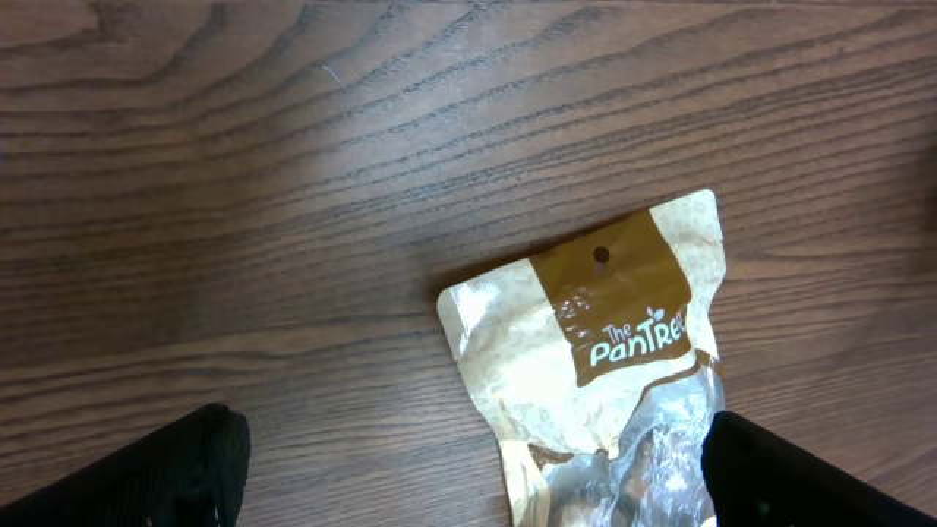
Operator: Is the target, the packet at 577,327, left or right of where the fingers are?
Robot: Right.
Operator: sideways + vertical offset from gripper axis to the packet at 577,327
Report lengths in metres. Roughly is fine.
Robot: Right: 0.04 m / down: 0.04 m.
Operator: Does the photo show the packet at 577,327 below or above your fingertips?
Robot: Above.
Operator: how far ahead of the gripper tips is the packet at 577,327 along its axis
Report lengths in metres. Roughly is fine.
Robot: 0.09 m.
